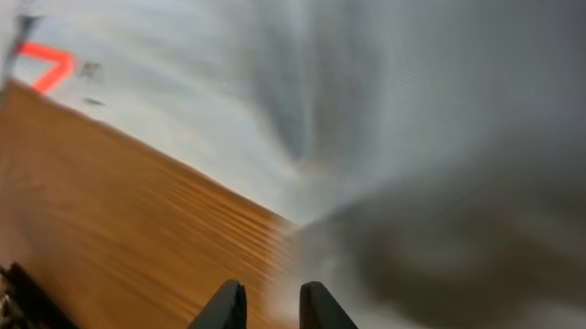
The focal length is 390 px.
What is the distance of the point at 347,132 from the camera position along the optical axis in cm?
12.4

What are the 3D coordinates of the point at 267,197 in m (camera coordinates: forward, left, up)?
(0.156, 0.010, -0.013)

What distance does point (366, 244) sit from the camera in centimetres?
13.6

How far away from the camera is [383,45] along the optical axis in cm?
10.7

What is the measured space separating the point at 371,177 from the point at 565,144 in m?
0.051

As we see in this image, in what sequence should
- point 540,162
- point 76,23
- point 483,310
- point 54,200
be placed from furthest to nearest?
point 54,200 > point 76,23 > point 483,310 > point 540,162

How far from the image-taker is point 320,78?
12.2 centimetres

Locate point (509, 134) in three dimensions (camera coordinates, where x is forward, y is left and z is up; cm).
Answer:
(9.7, -5.3, 0.7)

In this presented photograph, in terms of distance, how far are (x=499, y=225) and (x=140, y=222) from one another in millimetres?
195

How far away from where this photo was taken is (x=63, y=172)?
0.276 metres

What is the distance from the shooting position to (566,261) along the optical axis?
0.101 metres

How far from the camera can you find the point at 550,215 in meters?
0.099

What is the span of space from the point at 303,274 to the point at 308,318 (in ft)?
0.258

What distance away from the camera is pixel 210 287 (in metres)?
0.210

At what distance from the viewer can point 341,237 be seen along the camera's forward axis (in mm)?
142

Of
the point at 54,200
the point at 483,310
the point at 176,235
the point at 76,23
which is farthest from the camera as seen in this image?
the point at 54,200

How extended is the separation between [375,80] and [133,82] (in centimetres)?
10.9

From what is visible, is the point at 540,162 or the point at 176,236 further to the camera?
the point at 176,236

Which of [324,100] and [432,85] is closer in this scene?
[432,85]

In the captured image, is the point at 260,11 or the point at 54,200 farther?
the point at 54,200

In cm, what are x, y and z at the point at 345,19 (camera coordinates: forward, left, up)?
(11.0, -1.5, 4.1)

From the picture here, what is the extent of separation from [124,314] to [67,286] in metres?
0.118

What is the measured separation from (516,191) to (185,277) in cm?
18.0
